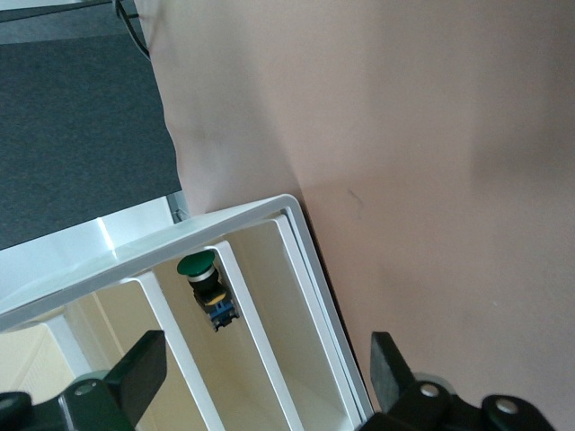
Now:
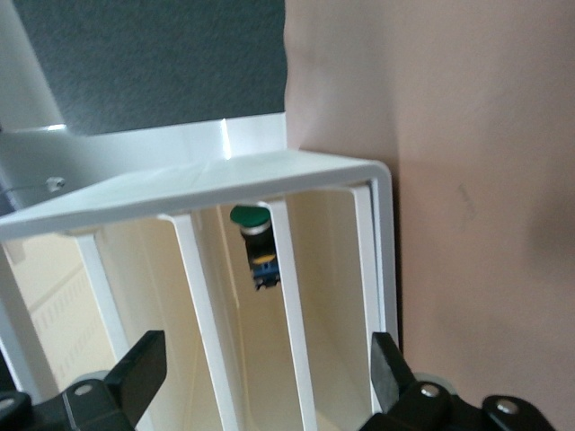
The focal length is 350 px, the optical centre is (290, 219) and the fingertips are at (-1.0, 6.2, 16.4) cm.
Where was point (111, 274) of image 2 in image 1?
[86, 348]
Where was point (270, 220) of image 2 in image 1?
[216, 261]
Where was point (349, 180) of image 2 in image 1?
[270, 212]
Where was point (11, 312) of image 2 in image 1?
out of view
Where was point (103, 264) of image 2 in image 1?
[77, 340]
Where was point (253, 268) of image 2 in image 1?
[209, 312]
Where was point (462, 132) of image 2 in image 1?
[338, 155]
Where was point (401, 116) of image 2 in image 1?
[292, 157]
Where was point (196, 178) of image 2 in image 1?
[133, 248]
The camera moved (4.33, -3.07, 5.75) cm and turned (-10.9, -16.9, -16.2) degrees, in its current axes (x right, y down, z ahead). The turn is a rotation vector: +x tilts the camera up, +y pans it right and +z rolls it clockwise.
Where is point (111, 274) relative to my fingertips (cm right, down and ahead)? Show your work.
Same point in image 1: (86, 348)
Lens distortion: small
Without the rotation = (86, 348) rotated by (10.9, 16.9, 16.2) degrees = (196, 228)
Parallax in x = 196 - 111 = 85 px
Pixels from centre = 196 - 290 = -94 px
Depth = (focal length · move right - pixels from centre · move ahead) / parallax = (350 · 4.33 - (-94) · 5.75) / 85 = (1515.5 - (-540.5)) / 85 = 2056 / 85 = 24.2 cm
Right of the camera = (x - centre x) · depth / focal length = (111 - 290) · 24.2 / 350 = -12.4 cm
Down from the camera = (y - centre y) · depth / focal length = (274 - 219) · 24.2 / 350 = 3.8 cm
From the fingertips = (right, down, depth) - fingertips = (-12.4, 3.8, 24.2) - (-1.0, 6.2, 16.4) = (-11.4, -2.4, 7.8) cm
Between the fingers? no
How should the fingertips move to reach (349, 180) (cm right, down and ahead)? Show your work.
Same point in image 1: (270, 212)
Lens distortion: small
Without the rotation = (270, 212) rotated by (10.9, 16.9, 16.2) degrees = (387, 153)
Parallax in x = 387 - 349 = 38 px
Pixels from centre = 387 - 290 = 97 px
Depth = (focal length · move right - pixels from centre · move ahead) / parallax = (350 · 4.33 - 97 · 5.75) / 38 = (1515.5 - 557.75) / 38 = 957.75 / 38 = 25.2 cm
Right of the camera = (x - centre x) · depth / focal length = (349 - 290) · 25.2 / 350 = 4.2 cm
Down from the camera = (y - centre y) · depth / focal length = (180 - 219) · 25.2 / 350 = -2.8 cm
From the fingertips = (right, down, depth) - fingertips = (4.2, -2.8, 25.2) - (-1.0, 6.2, 16.4) = (5.2, -9.0, 8.8) cm
Between the fingers? no
